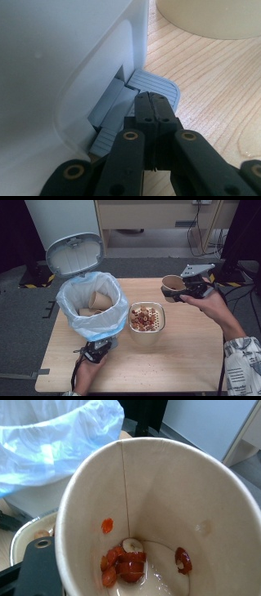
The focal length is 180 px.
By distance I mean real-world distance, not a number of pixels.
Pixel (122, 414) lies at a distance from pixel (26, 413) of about 8 inches.
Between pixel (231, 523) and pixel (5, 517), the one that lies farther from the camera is pixel (5, 517).
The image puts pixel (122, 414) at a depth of 12 inches.
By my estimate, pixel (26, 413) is 14 inches from the camera.
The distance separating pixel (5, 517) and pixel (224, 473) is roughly 15 inches.
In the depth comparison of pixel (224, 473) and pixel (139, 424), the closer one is pixel (224, 473).
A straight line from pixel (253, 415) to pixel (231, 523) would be 58 inches long.
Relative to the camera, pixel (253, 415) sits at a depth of 47 inches.
